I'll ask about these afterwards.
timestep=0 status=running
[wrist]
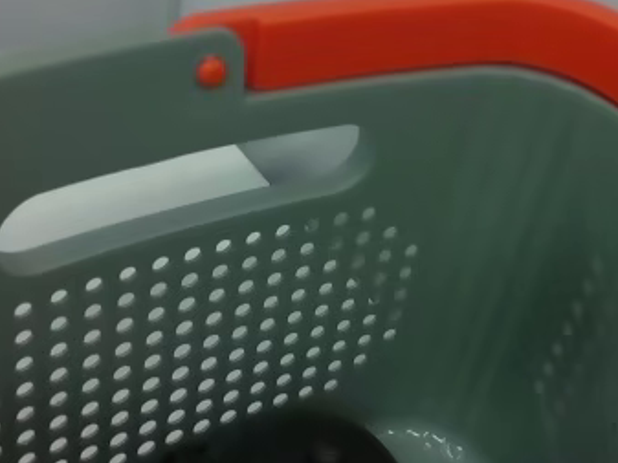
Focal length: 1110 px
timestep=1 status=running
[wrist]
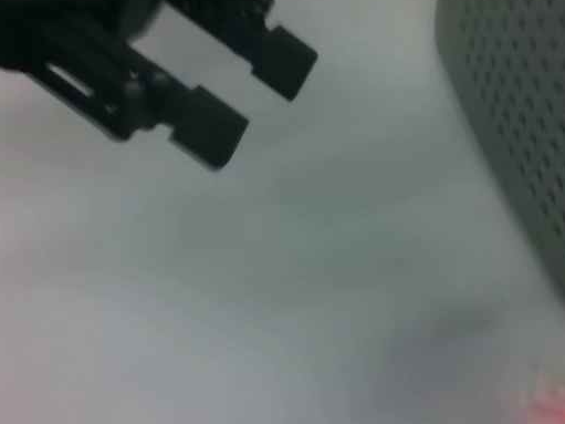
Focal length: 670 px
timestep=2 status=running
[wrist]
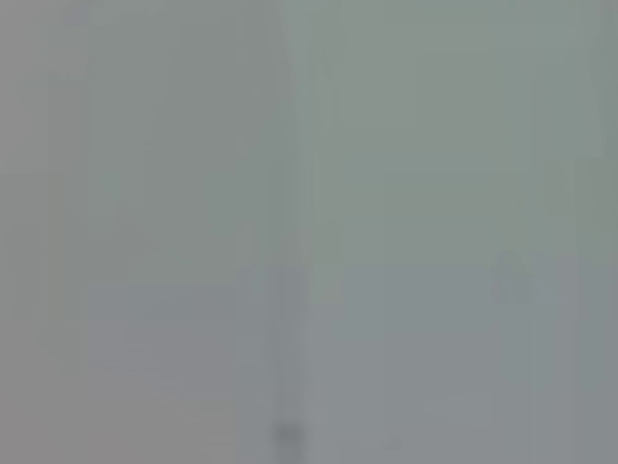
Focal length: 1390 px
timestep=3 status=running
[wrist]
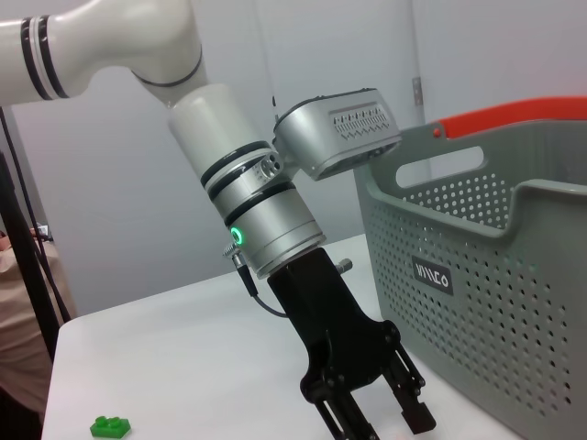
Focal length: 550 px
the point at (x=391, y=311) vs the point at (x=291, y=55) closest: The point at (x=391, y=311).
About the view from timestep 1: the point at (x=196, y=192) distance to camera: 0.34 m.
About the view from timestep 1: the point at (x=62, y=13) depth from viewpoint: 0.17 m.
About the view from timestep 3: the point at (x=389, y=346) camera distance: 0.40 m.
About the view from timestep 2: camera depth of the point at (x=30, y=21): 0.67 m.
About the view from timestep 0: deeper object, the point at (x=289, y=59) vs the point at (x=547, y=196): The point at (x=547, y=196).
